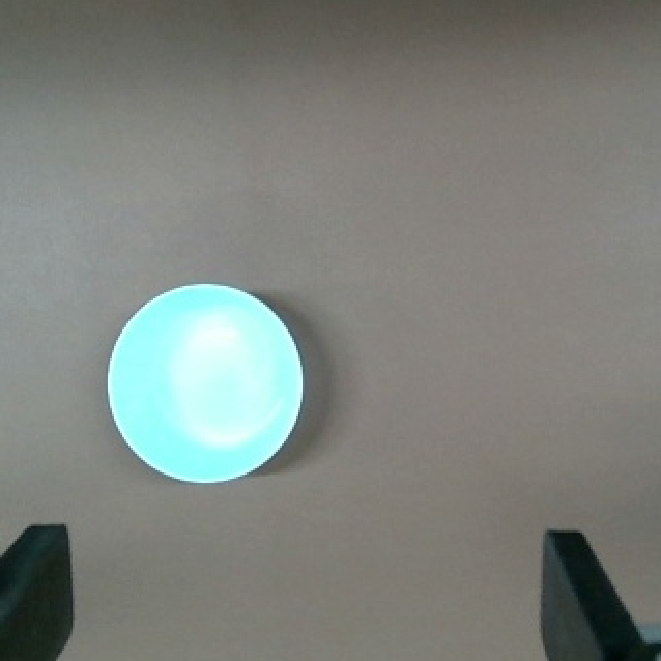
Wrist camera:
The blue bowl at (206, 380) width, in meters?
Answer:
0.122 meters
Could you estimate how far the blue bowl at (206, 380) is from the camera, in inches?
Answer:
20.4 inches
